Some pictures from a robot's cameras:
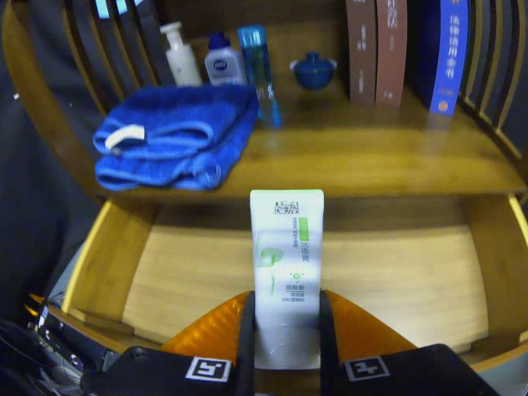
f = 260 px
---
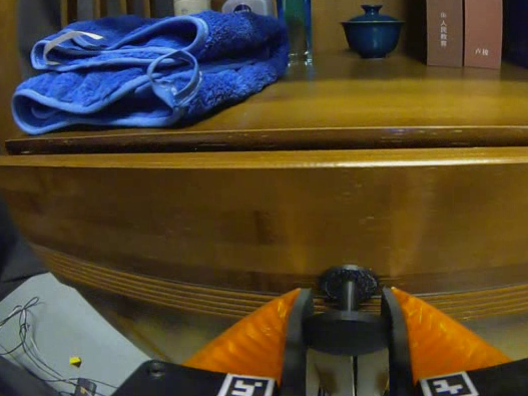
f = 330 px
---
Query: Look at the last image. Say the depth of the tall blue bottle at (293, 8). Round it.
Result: Roughly 29 cm from the viewpoint.
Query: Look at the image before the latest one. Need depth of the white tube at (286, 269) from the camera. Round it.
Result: 13 cm or so.
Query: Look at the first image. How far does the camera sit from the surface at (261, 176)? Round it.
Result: Estimated at 26 cm.
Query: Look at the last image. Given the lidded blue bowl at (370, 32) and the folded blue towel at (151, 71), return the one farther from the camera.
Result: It's the lidded blue bowl.
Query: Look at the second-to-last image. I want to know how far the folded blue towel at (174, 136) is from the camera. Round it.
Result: I'd say 25 cm.
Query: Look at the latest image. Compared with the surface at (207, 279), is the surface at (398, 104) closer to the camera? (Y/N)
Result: Y.
